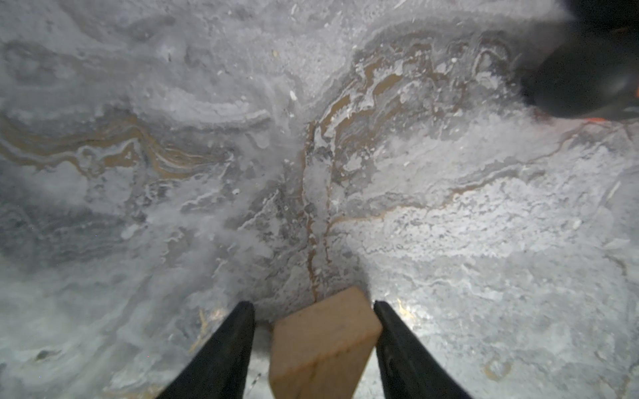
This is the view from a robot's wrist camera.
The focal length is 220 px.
distance between the surface at (447, 198) and the surface at (517, 285)	2.2 inches
the surface at (447, 198) z distance from camera	4.1 inches
the surface at (517, 285)/the surface at (213, 364) closer to camera	The surface at (213, 364)
camera proximity the surface at (228, 219) vs the surface at (353, 342)	The surface at (353, 342)
the surface at (333, 278) depth value	4.0 inches
the surface at (143, 177) depth (from camera)	3.6 inches
est. distance the surface at (143, 177) to the surface at (353, 342)	3.9 inches
